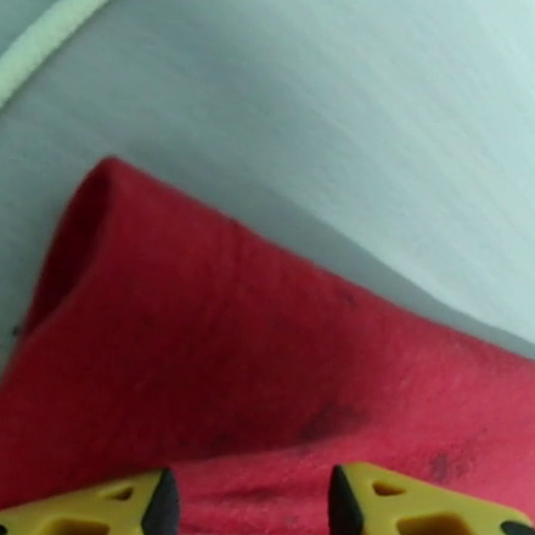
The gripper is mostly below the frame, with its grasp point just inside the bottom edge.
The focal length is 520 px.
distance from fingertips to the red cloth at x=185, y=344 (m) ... 0.033
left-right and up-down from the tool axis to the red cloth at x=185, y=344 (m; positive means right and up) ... (-0.011, 0.028)
